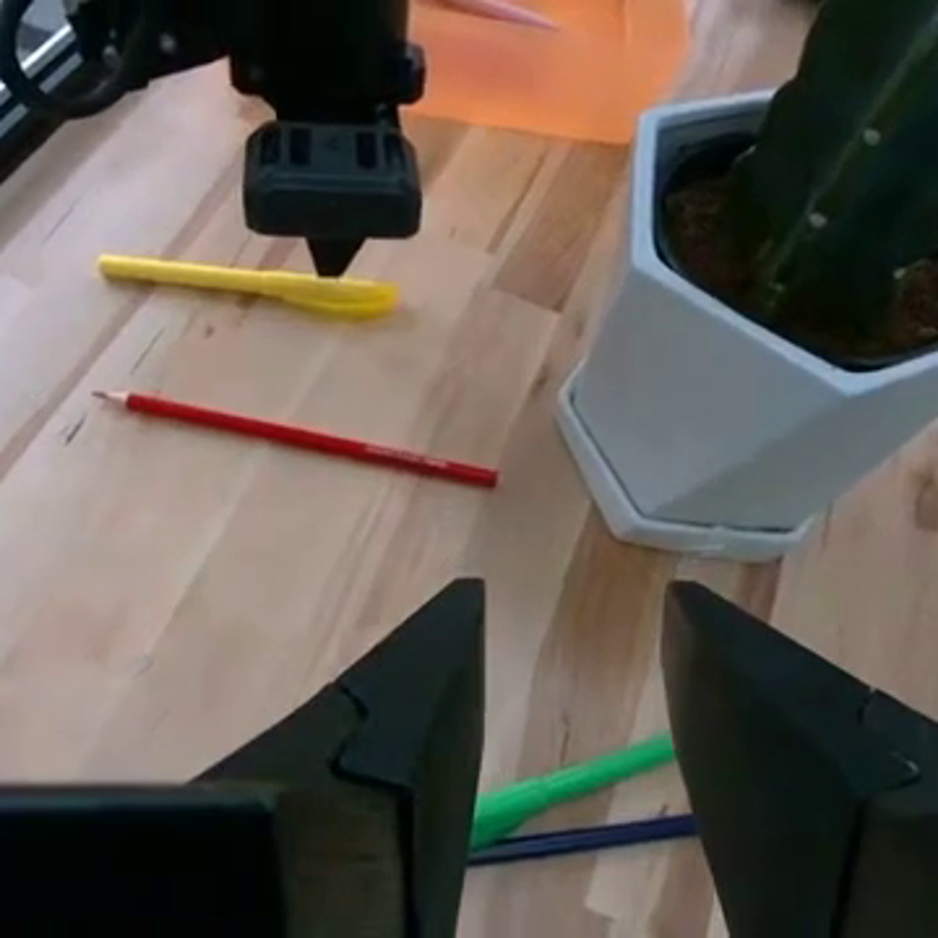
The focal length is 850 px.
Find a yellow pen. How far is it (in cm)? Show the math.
Position in the image: (248, 282)
Edge pixels: (99, 270), (394, 303)
Size in pixels = √((394 - 99)² + (303 - 270)²) = 297 px
Physical size ≈ 13.5 cm
Depth = focal length · physical size / size in pixels = 850 · 13.5 / 297 = 38.6 cm
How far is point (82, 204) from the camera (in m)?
0.405
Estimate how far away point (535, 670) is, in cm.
32.7
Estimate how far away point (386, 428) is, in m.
0.371
